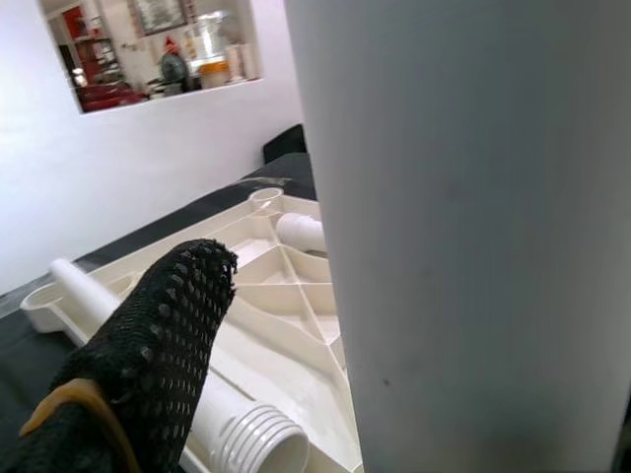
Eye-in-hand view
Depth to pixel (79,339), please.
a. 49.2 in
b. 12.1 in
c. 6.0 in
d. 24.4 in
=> b
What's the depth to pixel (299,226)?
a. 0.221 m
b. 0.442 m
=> b
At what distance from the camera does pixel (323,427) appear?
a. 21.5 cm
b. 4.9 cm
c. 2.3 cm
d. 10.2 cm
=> a
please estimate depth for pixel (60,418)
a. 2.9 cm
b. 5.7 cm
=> b
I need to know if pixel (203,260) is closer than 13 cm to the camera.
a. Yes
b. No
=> a
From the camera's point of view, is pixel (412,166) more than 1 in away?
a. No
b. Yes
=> b
